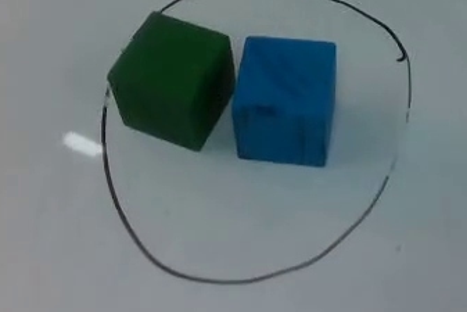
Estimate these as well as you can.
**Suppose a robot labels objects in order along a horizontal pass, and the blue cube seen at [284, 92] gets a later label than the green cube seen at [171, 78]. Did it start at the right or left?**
left

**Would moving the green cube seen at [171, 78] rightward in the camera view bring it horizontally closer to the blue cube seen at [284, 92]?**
yes

